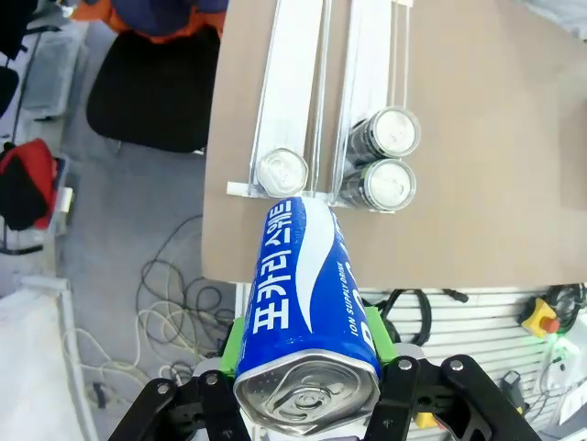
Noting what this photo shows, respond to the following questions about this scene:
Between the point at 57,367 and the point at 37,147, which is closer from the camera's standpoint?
the point at 37,147

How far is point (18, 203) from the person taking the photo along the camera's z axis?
1.025 m

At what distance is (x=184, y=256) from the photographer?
136.3 centimetres

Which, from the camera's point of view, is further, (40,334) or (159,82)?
(40,334)

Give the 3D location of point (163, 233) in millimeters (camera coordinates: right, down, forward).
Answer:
(-557, 34, 1352)

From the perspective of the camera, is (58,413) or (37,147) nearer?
(37,147)

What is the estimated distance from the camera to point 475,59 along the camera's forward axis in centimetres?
48.4

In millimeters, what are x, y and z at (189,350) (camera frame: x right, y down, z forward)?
(-474, 563, 1387)

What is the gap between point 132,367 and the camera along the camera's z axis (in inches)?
53.97

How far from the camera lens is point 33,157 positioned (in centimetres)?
101.8

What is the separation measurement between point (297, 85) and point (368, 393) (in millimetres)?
445

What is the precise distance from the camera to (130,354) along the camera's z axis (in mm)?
1366

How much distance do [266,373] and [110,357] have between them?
5.423 ft

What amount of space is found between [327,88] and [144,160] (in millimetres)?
1109

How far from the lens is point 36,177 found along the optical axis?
3.411 ft

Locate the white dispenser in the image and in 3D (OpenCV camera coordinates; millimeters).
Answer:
[293,82], at (0, -210, 459)

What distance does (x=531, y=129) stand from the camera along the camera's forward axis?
504 mm

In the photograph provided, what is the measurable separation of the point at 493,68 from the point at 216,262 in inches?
23.20

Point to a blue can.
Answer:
(306, 303)
